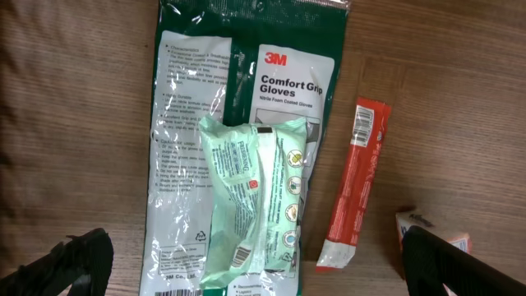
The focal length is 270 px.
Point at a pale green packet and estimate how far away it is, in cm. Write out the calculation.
Position in the image: (255, 151)
Edge pixels: (253, 123), (253, 272)
Apparent size = 272 − 123 = 149 px
Physical size ≈ 10.9 cm
Depth = focal length × physical size ÷ apparent size = 270 × 10.9 ÷ 149 = 19.8 cm
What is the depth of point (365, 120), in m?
0.220
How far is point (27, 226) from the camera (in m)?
0.206
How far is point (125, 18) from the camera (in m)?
0.196
